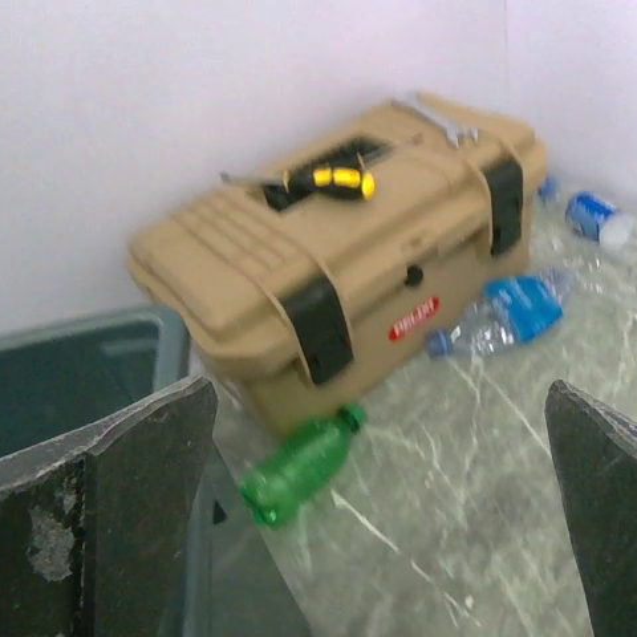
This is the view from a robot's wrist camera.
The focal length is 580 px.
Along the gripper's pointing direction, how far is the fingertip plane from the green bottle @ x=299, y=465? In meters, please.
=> ~0.165 m
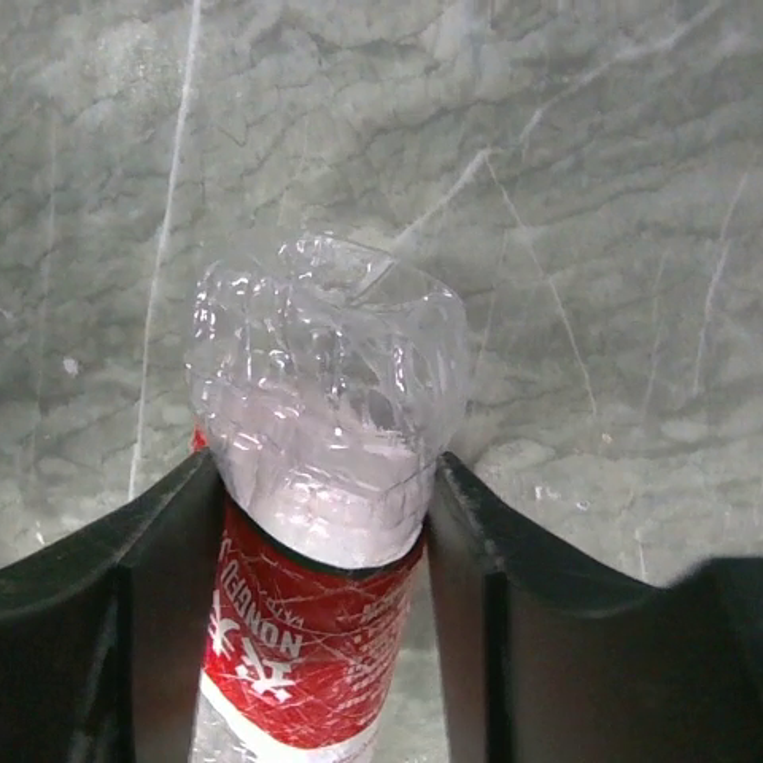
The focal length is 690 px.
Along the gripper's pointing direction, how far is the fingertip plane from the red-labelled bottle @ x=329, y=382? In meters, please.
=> ~0.016 m
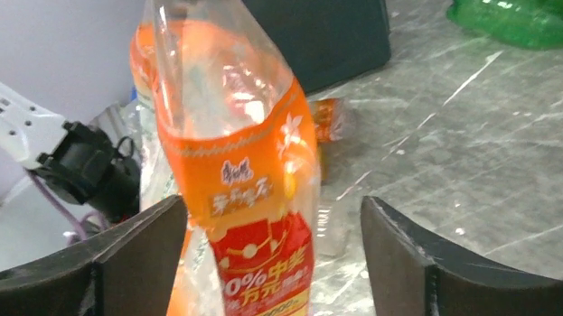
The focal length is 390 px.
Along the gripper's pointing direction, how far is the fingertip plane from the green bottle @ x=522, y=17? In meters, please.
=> ~0.306 m
